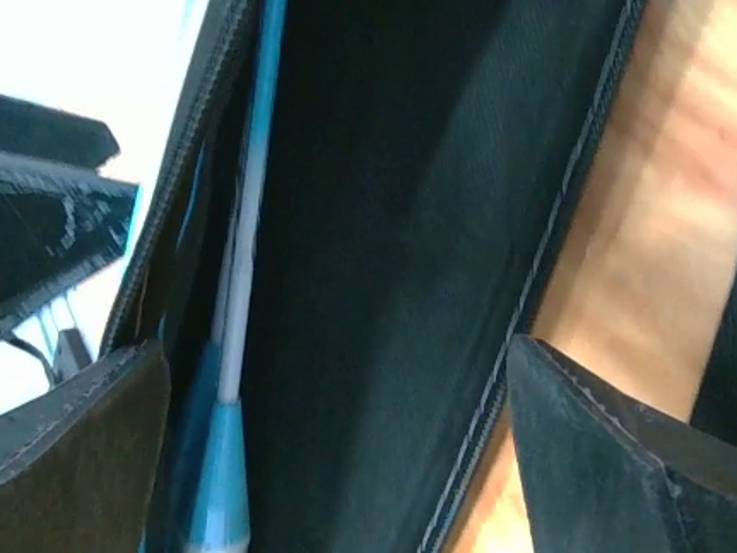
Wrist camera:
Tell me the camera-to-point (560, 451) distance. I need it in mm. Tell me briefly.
I'd say 114 mm.

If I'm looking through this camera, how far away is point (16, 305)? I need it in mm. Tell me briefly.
It's roughly 153 mm from the lens.

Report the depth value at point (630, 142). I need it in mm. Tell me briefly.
It's 154 mm away.

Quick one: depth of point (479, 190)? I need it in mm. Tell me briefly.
181 mm or so.

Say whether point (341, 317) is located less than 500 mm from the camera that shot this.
Yes.

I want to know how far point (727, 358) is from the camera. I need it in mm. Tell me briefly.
Depth: 138 mm.

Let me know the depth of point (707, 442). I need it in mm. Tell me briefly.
I'd estimate 92 mm.

